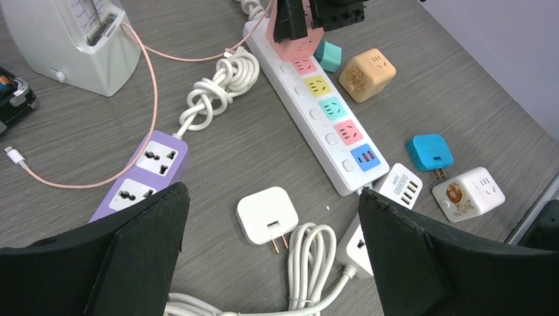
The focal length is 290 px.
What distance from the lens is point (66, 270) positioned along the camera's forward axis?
0.203ft

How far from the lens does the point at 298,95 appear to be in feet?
1.30

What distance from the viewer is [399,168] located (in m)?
0.39

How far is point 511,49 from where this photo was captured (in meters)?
0.60

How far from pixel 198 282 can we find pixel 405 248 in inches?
10.12

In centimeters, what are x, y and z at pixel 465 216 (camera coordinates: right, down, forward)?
(25.5, 7.9, 38.6)

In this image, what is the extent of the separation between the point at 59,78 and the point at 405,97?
20.15 inches

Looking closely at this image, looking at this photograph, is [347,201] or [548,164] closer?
[347,201]

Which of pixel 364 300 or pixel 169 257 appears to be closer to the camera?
pixel 169 257

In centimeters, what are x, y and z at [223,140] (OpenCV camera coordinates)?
(-7.4, -2.4, 37.3)

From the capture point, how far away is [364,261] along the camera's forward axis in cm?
32.1

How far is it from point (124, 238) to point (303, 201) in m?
0.29

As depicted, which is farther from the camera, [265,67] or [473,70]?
[473,70]

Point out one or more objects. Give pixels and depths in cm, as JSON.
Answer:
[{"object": "flat white plug", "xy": [267, 213], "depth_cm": 33.0}, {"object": "purple strip", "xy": [142, 174], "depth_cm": 29.8}]

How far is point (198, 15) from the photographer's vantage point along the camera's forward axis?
45.5cm

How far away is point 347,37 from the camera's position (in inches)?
20.88

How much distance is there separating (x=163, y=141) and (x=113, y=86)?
0.353 feet

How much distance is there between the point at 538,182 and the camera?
500mm
